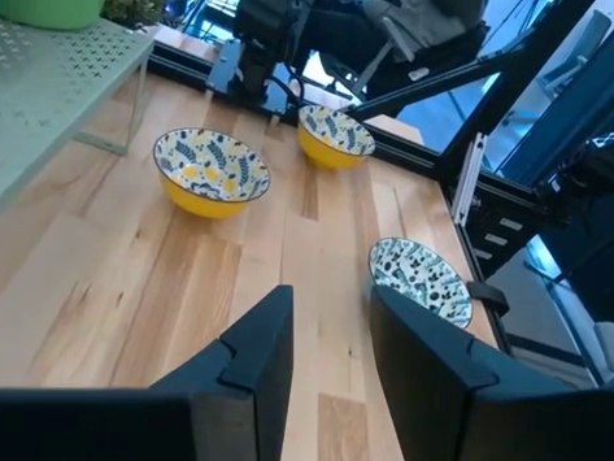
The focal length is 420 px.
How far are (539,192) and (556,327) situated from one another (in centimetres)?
168.3

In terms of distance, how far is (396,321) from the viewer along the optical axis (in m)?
0.09

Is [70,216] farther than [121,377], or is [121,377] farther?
[70,216]

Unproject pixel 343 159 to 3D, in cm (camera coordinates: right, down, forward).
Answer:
(5.0, -9.9, 58.9)

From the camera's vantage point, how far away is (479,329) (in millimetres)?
502

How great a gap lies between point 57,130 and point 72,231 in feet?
0.46

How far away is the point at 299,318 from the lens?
1.332 ft

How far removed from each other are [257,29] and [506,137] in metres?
3.33

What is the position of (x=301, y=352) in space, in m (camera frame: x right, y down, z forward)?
(-0.005, 0.110, 0.379)

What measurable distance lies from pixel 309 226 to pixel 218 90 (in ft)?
0.87

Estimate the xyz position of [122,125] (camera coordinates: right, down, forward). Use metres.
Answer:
(-0.224, -0.128, 0.505)

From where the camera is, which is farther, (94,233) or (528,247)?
(528,247)

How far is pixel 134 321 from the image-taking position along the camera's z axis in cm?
33.6

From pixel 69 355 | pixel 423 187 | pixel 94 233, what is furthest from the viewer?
pixel 423 187

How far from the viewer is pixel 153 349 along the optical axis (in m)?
0.33

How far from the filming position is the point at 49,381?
0.917 feet

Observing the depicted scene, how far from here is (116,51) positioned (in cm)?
35.5

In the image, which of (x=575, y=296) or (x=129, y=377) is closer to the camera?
(x=129, y=377)

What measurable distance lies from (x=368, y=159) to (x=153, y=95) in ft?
1.12

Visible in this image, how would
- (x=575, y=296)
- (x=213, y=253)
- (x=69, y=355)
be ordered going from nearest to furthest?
(x=69, y=355) → (x=213, y=253) → (x=575, y=296)

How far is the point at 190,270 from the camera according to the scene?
39.3cm

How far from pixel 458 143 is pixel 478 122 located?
45mm

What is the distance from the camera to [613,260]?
7.208 ft
